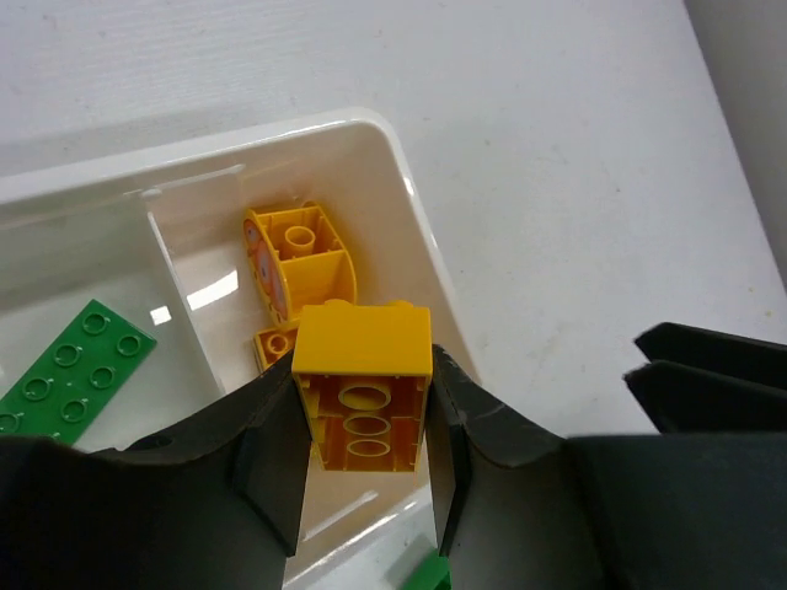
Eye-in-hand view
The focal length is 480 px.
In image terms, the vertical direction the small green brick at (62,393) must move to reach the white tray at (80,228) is up.
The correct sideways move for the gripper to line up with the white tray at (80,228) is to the left.
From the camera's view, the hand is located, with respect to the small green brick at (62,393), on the right.
